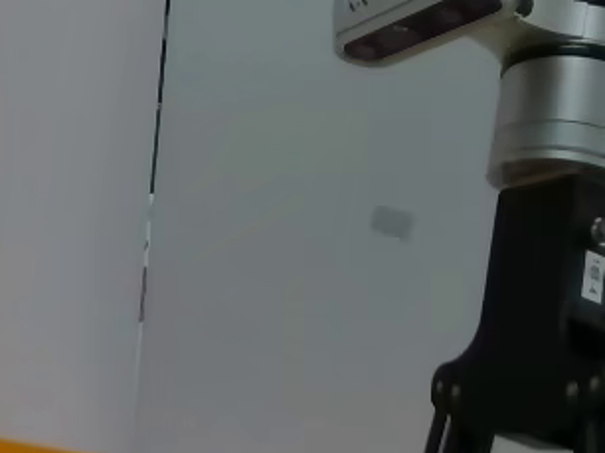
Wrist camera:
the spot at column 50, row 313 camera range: 84.3 cm.
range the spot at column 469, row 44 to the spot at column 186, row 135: 23.2 cm.
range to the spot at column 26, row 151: 79.9 cm.
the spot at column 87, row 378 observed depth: 90.2 cm.
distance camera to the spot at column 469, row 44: 90.0 cm.
